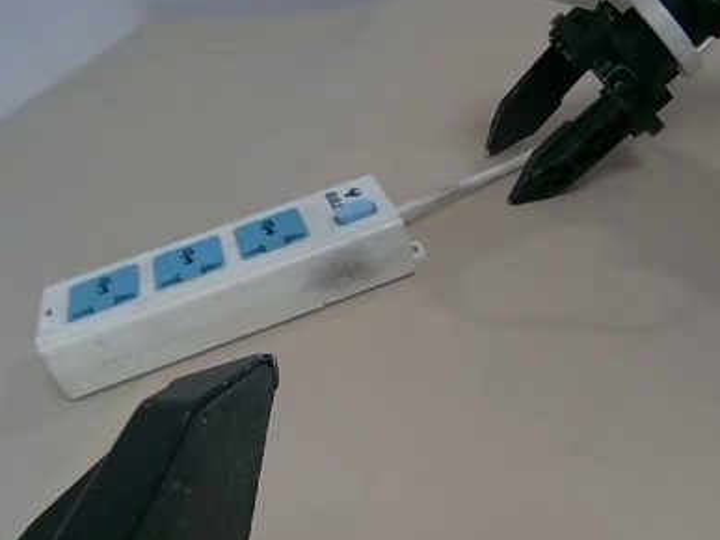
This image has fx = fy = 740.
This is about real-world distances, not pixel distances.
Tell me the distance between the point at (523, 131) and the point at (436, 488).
Just about 0.254 meters.
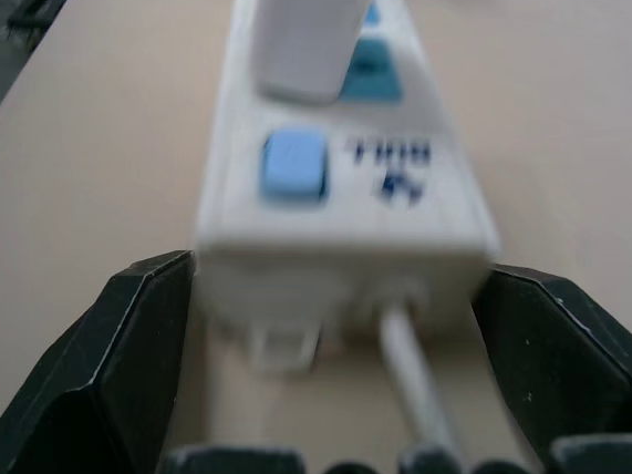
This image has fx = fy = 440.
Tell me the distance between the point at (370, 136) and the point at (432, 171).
Just about 0.015 meters.
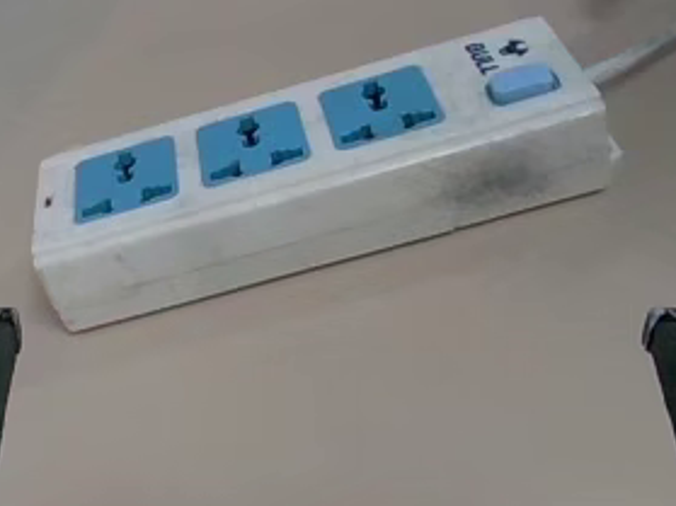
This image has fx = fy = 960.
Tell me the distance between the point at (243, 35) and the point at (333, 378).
Just about 0.191 meters.
